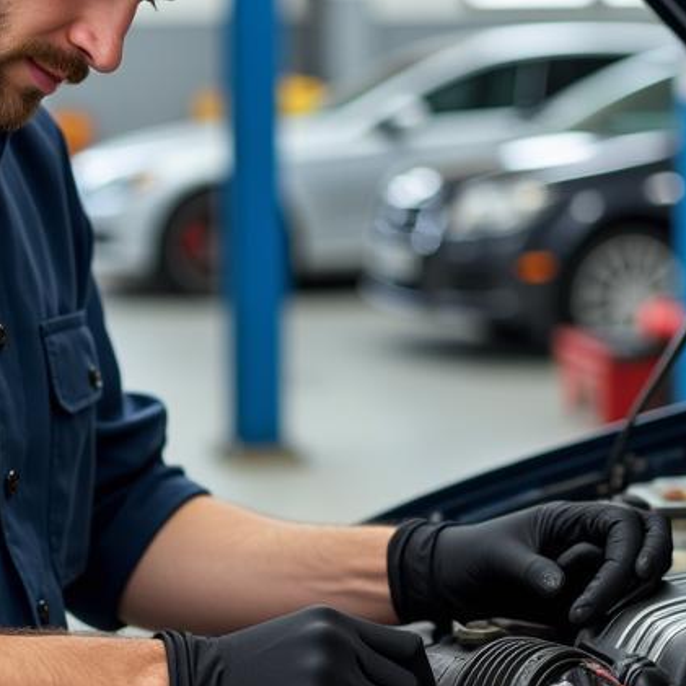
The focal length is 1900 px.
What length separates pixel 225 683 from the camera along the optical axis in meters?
1.33

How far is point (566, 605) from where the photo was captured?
1.62 metres

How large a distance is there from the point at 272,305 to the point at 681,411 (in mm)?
4016

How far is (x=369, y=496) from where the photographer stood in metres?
5.36

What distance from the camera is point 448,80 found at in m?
8.76

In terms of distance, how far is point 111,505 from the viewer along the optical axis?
1821 mm

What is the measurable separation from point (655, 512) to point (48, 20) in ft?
2.32

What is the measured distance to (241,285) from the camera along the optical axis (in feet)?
19.7

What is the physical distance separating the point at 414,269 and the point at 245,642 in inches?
240

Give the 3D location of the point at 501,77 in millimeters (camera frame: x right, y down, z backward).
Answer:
(716, -1210, -8735)

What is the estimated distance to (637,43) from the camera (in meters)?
8.99

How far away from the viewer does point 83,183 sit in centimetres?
874

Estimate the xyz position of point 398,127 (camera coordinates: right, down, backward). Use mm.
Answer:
(250, -981, -8710)

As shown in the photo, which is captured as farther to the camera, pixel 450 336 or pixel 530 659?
pixel 450 336

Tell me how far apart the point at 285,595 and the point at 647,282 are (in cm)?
566

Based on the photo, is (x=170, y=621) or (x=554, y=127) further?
(x=554, y=127)

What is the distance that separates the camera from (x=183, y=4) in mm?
13610

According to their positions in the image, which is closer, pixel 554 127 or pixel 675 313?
pixel 675 313

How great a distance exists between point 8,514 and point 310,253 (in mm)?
7543

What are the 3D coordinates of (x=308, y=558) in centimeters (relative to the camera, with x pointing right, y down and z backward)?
(-3, 20, -174)

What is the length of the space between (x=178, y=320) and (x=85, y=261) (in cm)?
678

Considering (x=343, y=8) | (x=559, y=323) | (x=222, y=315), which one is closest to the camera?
(x=559, y=323)

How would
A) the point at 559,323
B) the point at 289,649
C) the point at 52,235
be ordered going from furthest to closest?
the point at 559,323, the point at 52,235, the point at 289,649
